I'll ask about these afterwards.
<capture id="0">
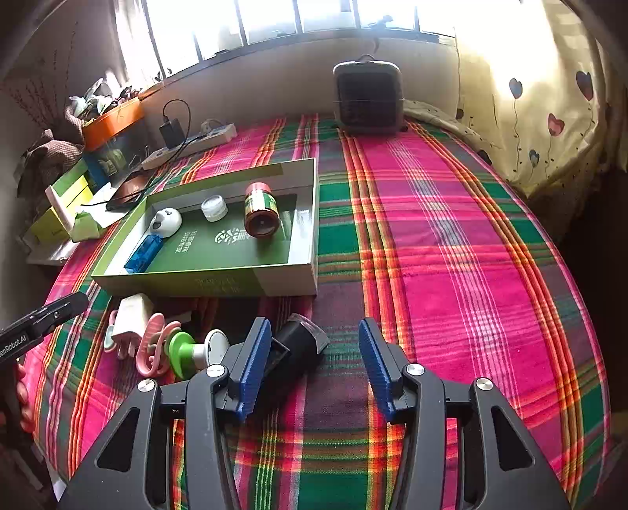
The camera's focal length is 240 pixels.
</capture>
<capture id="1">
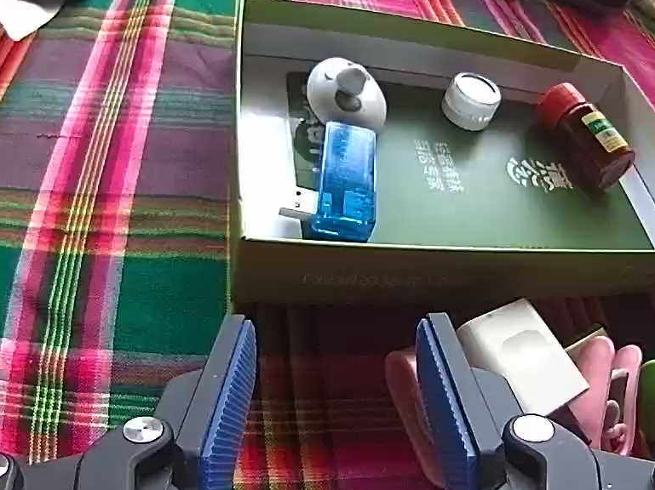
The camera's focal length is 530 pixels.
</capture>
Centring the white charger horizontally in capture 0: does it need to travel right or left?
right
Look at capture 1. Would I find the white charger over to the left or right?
right
